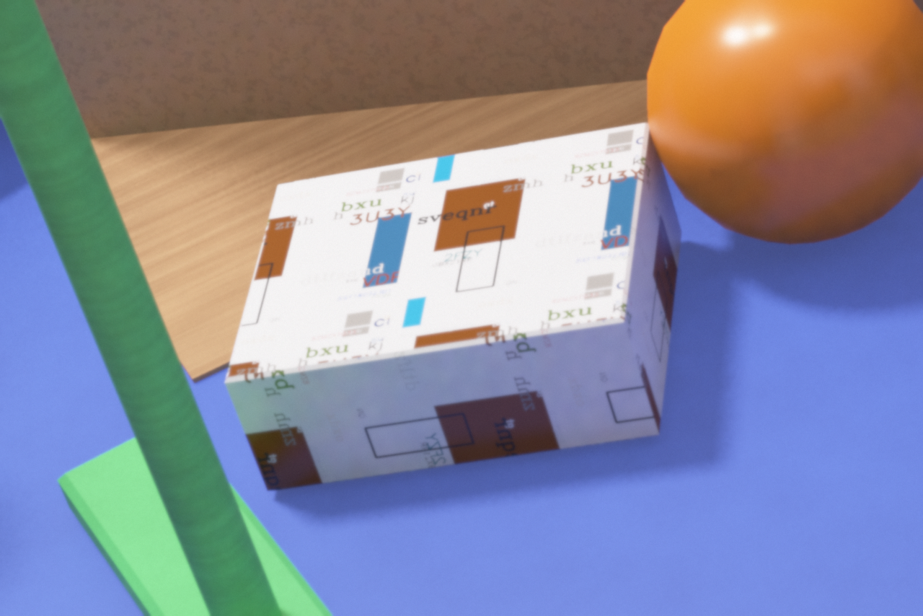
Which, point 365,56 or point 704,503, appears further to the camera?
point 365,56

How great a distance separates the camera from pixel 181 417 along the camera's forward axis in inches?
27.00

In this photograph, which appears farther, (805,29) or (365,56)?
(365,56)

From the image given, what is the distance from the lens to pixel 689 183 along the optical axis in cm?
77.7

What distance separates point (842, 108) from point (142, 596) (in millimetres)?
178

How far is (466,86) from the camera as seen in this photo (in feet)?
2.883

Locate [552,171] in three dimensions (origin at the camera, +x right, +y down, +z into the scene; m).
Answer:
(0.020, -0.030, 0.786)

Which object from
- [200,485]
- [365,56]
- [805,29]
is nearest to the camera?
[200,485]

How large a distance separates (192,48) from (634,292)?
0.185m

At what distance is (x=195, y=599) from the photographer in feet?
2.407

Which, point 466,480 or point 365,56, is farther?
point 365,56

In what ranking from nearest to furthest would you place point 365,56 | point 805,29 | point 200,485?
1. point 200,485
2. point 805,29
3. point 365,56

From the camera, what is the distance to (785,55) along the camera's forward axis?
2.482 feet

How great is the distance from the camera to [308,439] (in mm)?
763

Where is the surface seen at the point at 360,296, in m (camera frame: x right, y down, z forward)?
(-0.021, -0.002, 0.767)

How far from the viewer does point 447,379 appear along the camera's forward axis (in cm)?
74.9

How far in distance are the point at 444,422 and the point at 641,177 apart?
0.229ft

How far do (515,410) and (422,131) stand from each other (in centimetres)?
14.0

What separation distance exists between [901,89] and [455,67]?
5.86 inches

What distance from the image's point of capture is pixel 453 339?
745 millimetres

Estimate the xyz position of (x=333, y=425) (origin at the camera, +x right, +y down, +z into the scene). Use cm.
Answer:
(-2.7, 2.5, 76.0)

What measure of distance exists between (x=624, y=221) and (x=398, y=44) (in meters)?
0.132

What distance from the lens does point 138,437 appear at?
68.9cm
